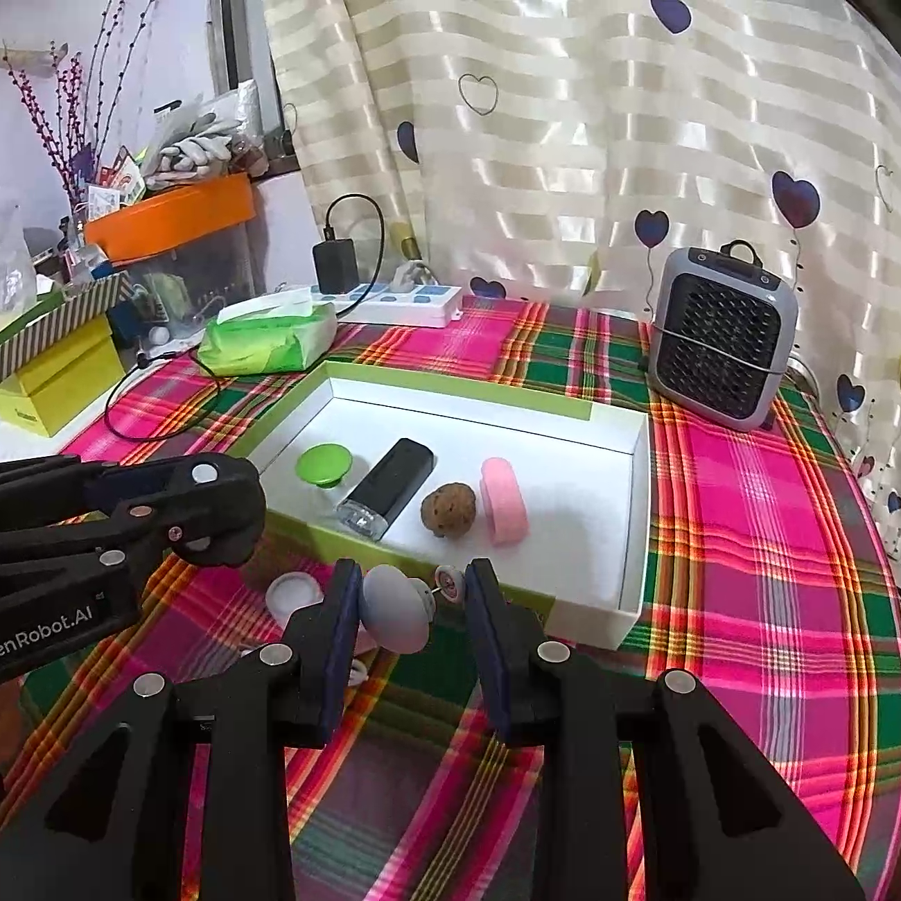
The width across the walnut at (448, 509) works out to 2.9cm.
The estimated distance from the pink clip at (502, 509) to the white round cap at (292, 595) is 11.3cm.
The distance separating the green-lidded jar at (322, 462) and the walnut at (448, 509) is roughly 7.9cm.
From where the picture was taken, the white round cap at (292, 595) is about 19.1cm away.
